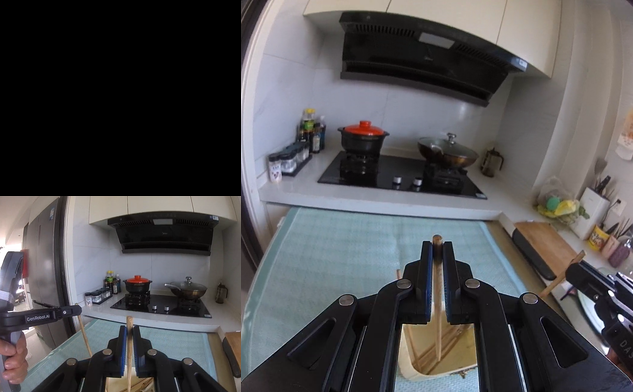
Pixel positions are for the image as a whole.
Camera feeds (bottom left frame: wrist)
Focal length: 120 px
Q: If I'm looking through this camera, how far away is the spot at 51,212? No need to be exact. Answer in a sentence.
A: Its depth is about 755 millimeters.
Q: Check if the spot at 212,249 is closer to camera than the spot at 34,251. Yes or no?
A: yes
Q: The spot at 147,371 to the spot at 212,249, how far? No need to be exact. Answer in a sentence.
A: I get 1279 millimeters.
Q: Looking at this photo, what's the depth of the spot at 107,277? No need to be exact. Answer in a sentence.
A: The spot at 107,277 sits about 1231 millimeters away.
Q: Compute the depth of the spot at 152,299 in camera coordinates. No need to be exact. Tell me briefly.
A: 1033 millimeters.
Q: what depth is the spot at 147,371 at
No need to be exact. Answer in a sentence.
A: It's roughly 61 millimeters from the lens.
